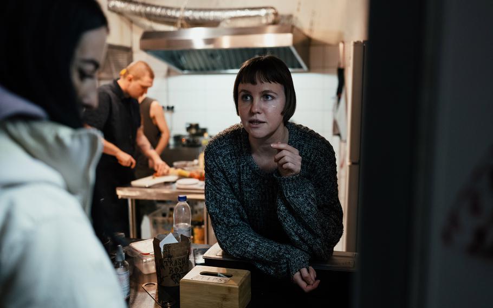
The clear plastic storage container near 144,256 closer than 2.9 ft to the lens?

No.

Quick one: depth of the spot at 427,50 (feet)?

About 2.8 ft.

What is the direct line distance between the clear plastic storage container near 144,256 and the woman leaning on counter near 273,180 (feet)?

About 1.5 ft.

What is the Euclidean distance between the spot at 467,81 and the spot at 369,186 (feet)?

About 0.7 ft.

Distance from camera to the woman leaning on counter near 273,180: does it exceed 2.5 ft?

Yes.

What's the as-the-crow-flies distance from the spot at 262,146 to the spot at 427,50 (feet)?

About 3.1 ft.

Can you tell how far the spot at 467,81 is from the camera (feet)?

About 2.8 ft.

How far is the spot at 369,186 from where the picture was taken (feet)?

About 2.8 ft.

